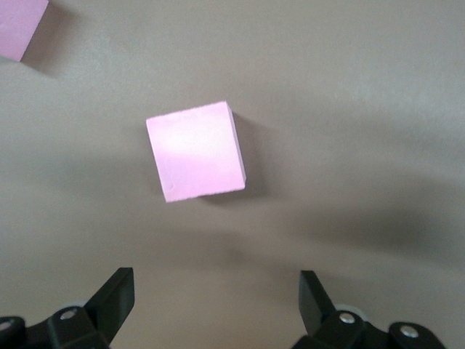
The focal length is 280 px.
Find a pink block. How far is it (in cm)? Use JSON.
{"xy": [194, 141], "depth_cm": 19.7}
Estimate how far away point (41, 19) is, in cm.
25.4
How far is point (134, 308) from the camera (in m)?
0.282
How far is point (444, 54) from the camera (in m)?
0.237
